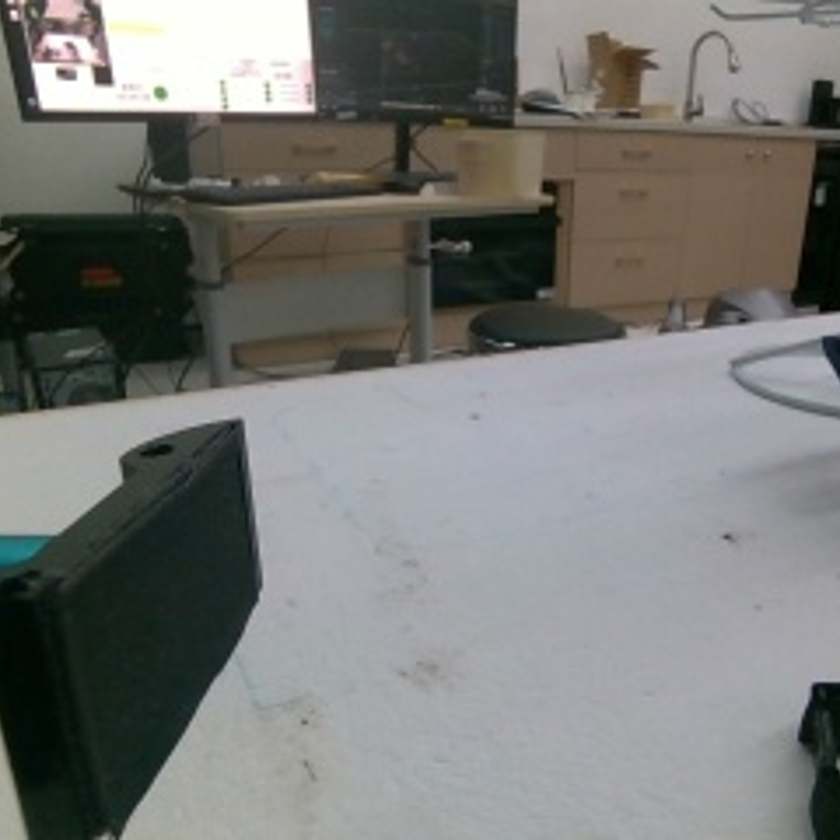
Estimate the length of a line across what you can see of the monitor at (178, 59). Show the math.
True size ≈ 59.0 cm
Endpoints: (12, 59), (313, 59)
Apparent size = 313 − 12 = 301 px
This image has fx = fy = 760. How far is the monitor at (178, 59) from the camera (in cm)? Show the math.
Depth = focal length × true size / apparent size = 760 × 59.0 / 301 = 149.0 cm
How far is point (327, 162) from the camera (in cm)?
247.7
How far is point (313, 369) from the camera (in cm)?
260.4
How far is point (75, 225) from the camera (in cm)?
231.6
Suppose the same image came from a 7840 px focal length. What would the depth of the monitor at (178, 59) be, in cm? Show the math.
Depth = focal length × true size / apparent size = 7840 × 59.0 / 301 = 1536.7 cm
